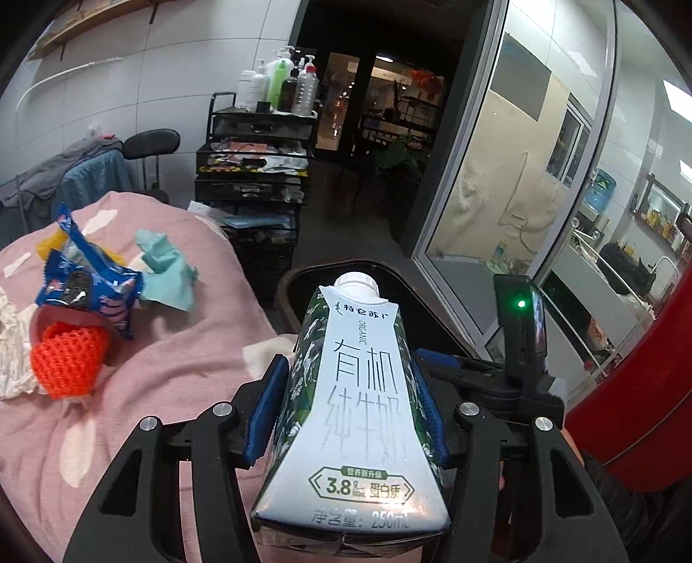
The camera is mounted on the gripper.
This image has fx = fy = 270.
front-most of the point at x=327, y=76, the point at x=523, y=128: The point at x=523, y=128
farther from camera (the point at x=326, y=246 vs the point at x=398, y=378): The point at x=326, y=246
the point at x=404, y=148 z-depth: 6 feet
